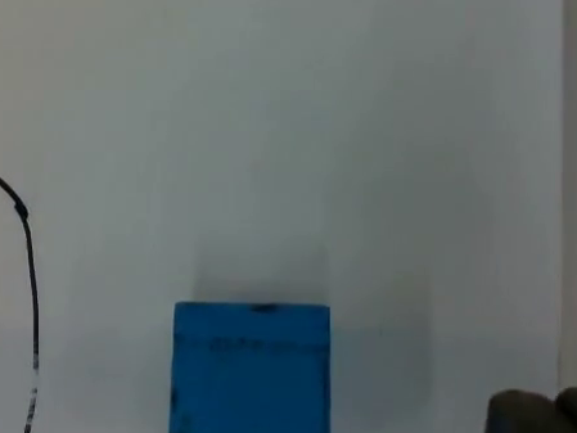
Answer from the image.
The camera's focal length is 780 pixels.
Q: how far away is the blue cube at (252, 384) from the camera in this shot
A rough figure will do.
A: 25 cm.
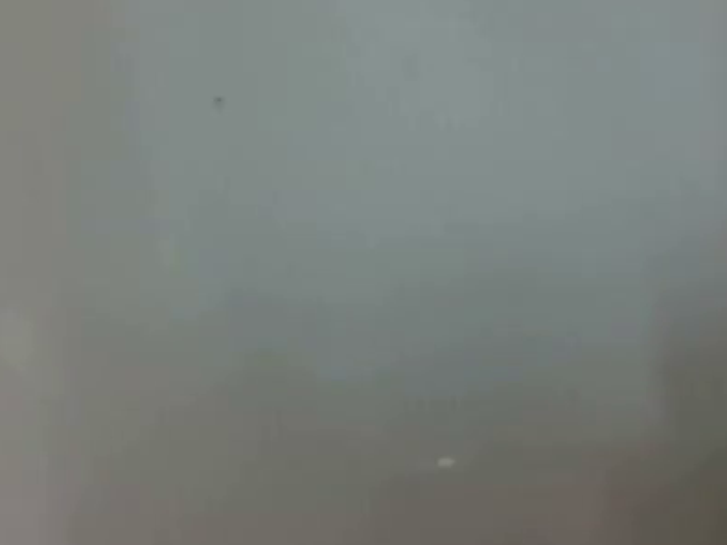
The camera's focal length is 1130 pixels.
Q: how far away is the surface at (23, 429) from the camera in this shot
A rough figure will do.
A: 12 cm.
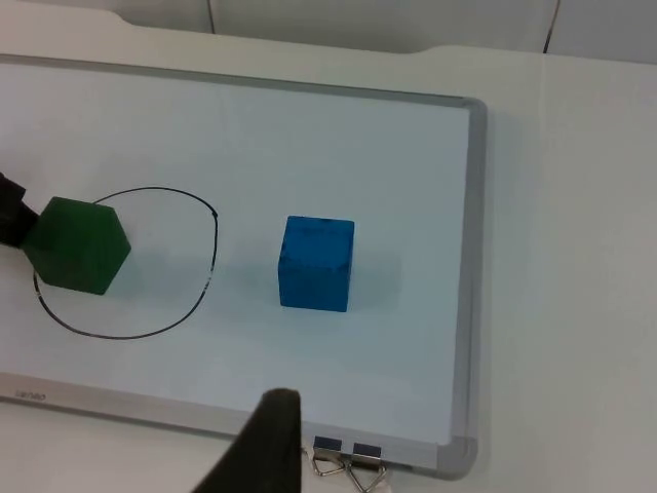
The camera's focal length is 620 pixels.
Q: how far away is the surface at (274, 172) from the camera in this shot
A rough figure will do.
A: 57 cm.
